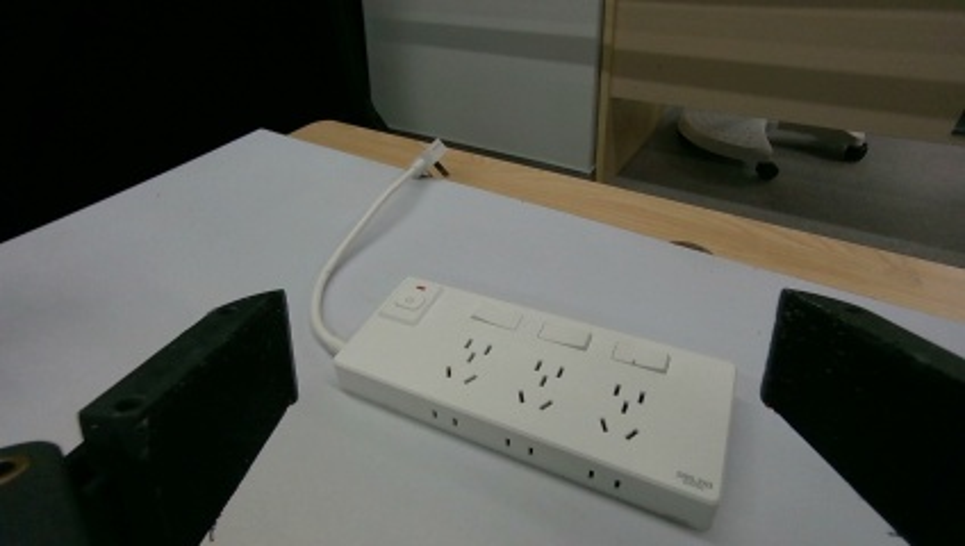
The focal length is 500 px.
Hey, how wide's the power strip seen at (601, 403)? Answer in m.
0.087

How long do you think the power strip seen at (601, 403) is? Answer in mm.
208

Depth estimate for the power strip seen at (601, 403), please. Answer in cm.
25.3

